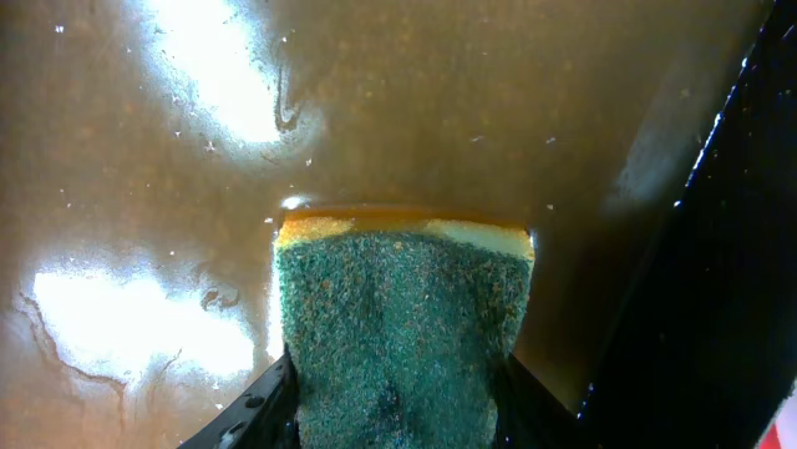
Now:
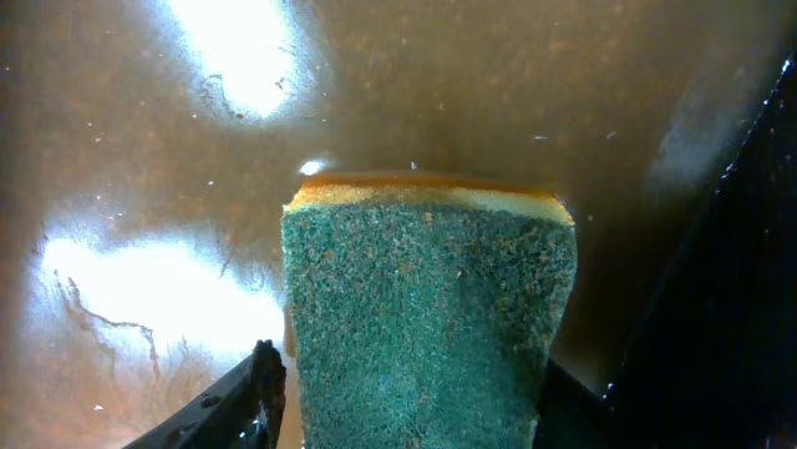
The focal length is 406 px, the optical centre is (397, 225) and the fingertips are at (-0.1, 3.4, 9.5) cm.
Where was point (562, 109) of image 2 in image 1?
[526, 143]
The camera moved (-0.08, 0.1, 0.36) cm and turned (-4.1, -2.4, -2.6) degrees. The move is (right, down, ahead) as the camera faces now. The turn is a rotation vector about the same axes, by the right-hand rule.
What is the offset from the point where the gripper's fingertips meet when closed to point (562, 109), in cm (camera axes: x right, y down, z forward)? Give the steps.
Match in image 1: (526, 143)
Lens distortion: small
Without the rotation = (526, 143) rotated by (4.1, 2.4, 2.6) degrees = (552, 117)
Parallax in x = 552 − 562 = -10 px
Pixels from centre = 552 − 397 = 155 px
Depth = (focal length × move right − pixels from centre × move ahead) / parallax = (406 × (-0.08) − 155 × 0.36) / (-10) = (-32.48 − 55.8) / (-10) = -88.28 / (-10) = 8.8 cm
Right of the camera = (x − centre x) × depth / focal length = (562 − 397) × 8.8 / 406 = 3.6 cm
Down from the camera = (y − centre y) × depth / focal length = (109 − 225) × 8.8 / 406 = -2.5 cm
From the fingertips = (right, down, depth) − fingertips = (3.6, -2.5, 8.8) − (-0.1, 3.4, 9.5) = (3.7, -5.9, -0.7) cm
Is that point where the fingertips would close? no
